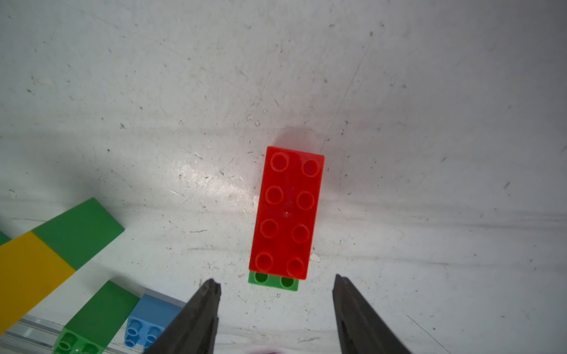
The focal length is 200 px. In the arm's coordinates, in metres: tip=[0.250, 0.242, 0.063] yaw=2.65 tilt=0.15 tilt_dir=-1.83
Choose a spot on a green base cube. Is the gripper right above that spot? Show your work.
Green base cube: pixel (268, 282)
Going straight down, the gripper lands at: (278, 272)
Error right in the picture ≈ -0.006 m
Error up in the picture ≈ -0.012 m
Picture right, in the arm's axes = (cos(yaw), sin(yaw)) = (cos(2.65), sin(2.65)) = (-0.882, 0.472)
Picture up, in the arm's axes = (-sin(yaw), cos(yaw)) = (-0.472, -0.882)
Move = error right × picture right + error up × picture up = -0.006 × (-0.882, 0.472) + (-0.012) × (-0.472, -0.882) = (0.011, 0.008) m
New position = tip + move = (0.250, 0.242) + (0.011, 0.008) = (0.261, 0.250) m
Length of the move = √(0.011² + 0.008²) = 0.014 m
Lined up (within 0.02 m)? 0.014 < 0.02, so yes
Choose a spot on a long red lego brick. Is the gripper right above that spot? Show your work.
Long red lego brick: pixel (288, 203)
Going straight down, the gripper lands at: (278, 272)
Error right in the picture ≈ 0.004 m
Error up in the picture ≈ 0.034 m
Picture right, in the arm's axes = (cos(yaw), sin(yaw)) = (cos(2.65), sin(2.65)) = (-0.882, 0.472)
Picture up, in the arm's axes = (-sin(yaw), cos(yaw)) = (-0.472, -0.882)
Move = error right × picture right + error up × picture up = 0.004 × (-0.882, 0.472) + 0.034 × (-0.472, -0.882) = (-0.020, -0.028) m
New position = tip + move = (0.250, 0.242) + (-0.020, -0.028) = (0.230, 0.214) m
Length of the move = √((-0.020)² + (-0.028)²) = 0.034 m
Lined up (within 0.02 m)? 0.034 ≥ 0.02, so no
